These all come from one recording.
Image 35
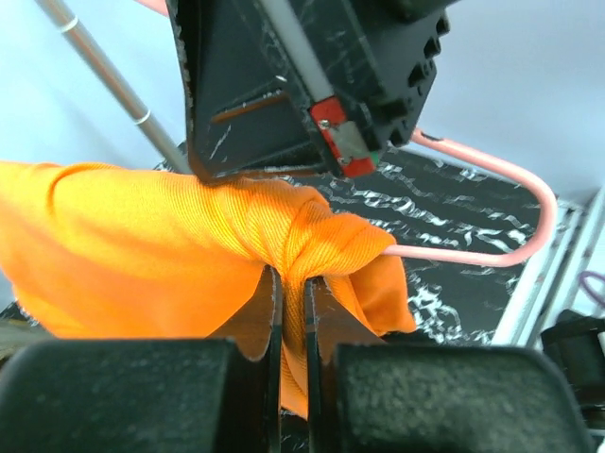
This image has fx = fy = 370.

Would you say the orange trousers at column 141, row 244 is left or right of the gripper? left
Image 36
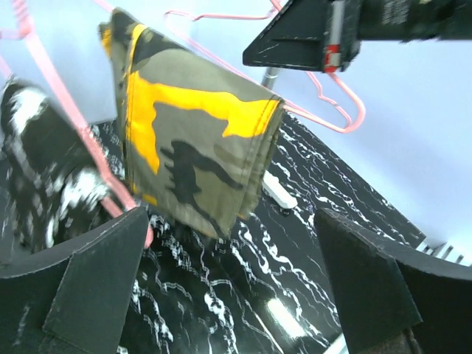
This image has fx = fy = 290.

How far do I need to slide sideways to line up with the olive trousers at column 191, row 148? 5.5 cm left
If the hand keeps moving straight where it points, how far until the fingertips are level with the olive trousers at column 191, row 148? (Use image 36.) 17.3 cm
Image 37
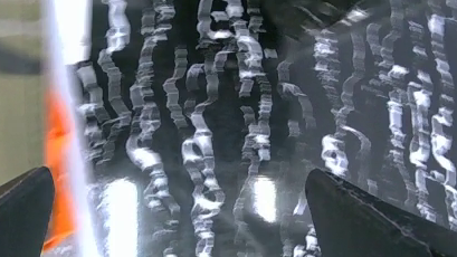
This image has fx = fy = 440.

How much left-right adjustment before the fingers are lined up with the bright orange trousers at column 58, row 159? 8.1 cm left
